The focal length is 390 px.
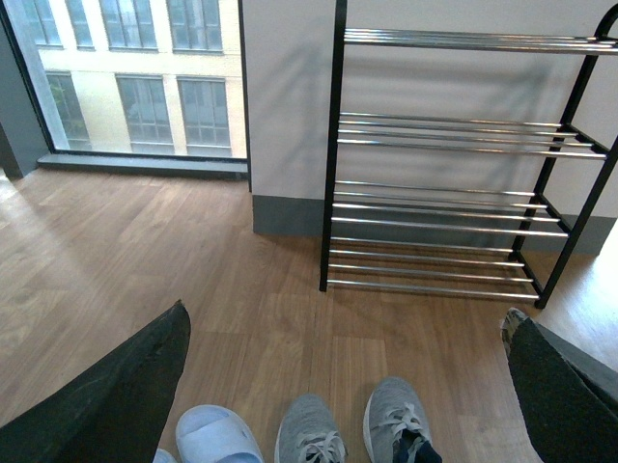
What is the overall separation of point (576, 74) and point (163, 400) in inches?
37.24

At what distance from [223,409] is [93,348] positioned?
0.31 meters

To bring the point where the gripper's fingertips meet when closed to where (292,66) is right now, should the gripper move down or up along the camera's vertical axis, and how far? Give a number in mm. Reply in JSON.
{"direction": "up", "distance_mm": 383}

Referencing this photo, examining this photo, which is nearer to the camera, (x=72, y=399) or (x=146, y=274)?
(x=72, y=399)

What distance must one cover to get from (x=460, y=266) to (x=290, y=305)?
44.6cm

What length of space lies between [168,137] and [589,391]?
1706mm

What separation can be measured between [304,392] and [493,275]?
562mm

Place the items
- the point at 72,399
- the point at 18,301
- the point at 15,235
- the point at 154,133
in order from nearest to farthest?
1. the point at 72,399
2. the point at 18,301
3. the point at 15,235
4. the point at 154,133

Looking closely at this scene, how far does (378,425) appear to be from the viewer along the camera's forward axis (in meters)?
0.59

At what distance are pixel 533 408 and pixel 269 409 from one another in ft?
2.05

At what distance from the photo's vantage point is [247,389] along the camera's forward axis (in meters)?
0.68

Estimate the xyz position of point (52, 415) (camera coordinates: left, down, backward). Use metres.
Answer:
(0.042, 0.029, -0.062)

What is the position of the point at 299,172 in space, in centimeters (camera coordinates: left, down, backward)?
(2.2, -16.4, -97.7)

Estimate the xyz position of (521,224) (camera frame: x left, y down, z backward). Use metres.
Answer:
(-0.545, -0.033, -0.977)

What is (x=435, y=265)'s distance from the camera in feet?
3.20

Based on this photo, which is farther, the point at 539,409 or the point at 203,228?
the point at 203,228

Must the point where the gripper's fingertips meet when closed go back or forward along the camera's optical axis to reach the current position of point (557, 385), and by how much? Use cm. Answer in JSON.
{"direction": "back", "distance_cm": 2.3}

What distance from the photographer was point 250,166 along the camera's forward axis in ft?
3.23

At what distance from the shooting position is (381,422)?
58.6cm

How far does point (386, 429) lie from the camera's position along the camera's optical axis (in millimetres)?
576

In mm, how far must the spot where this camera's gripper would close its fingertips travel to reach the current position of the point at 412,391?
618

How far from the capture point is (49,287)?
2.918ft

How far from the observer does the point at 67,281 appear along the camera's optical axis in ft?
2.99

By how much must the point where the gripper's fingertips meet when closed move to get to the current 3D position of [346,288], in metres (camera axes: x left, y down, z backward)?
(-0.079, 0.100, -0.799)

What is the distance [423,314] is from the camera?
0.83 metres

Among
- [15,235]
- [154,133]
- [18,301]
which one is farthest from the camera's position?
[154,133]

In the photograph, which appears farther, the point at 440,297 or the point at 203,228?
the point at 203,228
